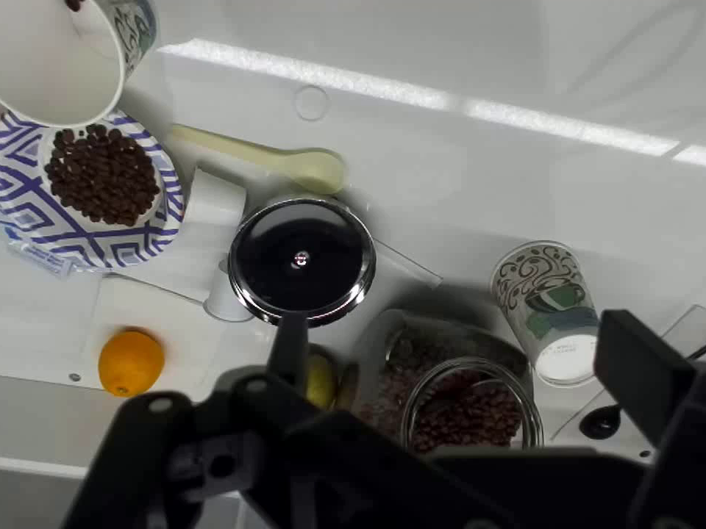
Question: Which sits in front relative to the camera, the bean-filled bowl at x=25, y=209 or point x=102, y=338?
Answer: The bean-filled bowl at x=25, y=209

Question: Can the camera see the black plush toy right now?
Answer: No

